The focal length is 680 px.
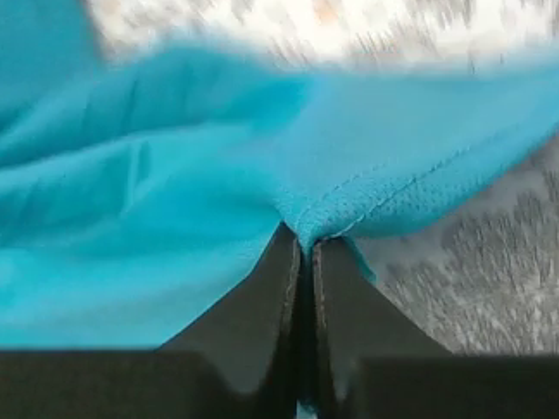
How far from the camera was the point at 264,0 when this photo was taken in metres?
0.373

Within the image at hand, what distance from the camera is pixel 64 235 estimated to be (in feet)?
1.084

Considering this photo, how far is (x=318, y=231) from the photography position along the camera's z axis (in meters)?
0.135

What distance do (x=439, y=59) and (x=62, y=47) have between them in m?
0.232

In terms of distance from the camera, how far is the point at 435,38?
327mm

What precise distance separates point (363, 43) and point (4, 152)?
7.68 inches

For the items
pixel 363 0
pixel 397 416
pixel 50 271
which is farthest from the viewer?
pixel 363 0

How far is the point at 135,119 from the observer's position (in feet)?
1.122

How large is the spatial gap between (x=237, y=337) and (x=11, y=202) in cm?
27.4

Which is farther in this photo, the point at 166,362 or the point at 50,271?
the point at 50,271

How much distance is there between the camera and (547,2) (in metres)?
0.303

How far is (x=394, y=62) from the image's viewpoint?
1.106 feet

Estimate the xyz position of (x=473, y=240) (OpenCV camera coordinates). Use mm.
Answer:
(91, 14, 316)

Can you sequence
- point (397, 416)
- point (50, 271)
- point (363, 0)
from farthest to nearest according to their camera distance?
point (363, 0), point (50, 271), point (397, 416)

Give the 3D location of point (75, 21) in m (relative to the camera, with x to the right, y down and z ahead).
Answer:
(-0.129, -0.119, 0.426)

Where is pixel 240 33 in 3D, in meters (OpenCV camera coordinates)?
(-0.022, -0.100, 0.381)

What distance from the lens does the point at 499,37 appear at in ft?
1.027

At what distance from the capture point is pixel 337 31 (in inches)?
13.87

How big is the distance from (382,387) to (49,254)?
31.7cm

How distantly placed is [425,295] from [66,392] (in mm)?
305

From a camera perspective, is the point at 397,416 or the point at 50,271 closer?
the point at 397,416

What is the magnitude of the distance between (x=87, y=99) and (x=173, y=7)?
93 mm
